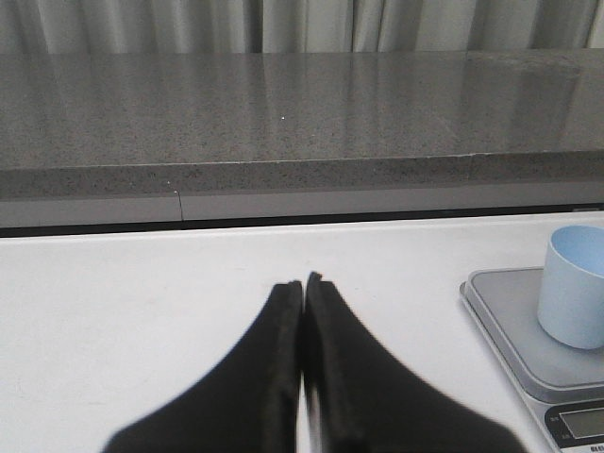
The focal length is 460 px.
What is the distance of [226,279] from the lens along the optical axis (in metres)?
0.52

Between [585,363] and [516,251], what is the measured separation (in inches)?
8.32

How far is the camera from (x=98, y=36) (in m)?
1.10

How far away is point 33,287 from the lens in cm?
50.7

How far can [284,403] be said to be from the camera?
0.07 metres

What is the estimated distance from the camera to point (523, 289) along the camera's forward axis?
45.0cm

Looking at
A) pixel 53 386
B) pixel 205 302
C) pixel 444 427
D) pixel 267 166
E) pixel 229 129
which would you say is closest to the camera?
pixel 444 427

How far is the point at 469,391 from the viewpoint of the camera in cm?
39.3

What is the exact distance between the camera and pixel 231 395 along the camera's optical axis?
69mm

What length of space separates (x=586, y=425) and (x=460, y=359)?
0.346ft

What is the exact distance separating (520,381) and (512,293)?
0.09m

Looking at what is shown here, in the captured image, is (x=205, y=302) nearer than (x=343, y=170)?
Yes

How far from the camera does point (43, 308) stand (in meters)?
0.48

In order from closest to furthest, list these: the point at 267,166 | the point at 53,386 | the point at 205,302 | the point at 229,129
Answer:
the point at 53,386
the point at 205,302
the point at 267,166
the point at 229,129

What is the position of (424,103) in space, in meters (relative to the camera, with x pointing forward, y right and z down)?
(0.772, 0.202, -0.170)

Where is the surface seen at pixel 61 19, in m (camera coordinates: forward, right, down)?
(1.058, -0.547, -0.422)

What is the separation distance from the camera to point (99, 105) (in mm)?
756

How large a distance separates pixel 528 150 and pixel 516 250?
132 mm

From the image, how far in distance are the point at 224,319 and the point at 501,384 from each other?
26.0 cm

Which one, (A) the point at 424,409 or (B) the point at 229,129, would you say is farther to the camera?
(B) the point at 229,129

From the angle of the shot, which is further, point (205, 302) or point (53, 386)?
point (205, 302)

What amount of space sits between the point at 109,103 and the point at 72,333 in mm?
437

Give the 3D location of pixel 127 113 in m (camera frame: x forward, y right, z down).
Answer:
(0.720, -0.271, -0.142)
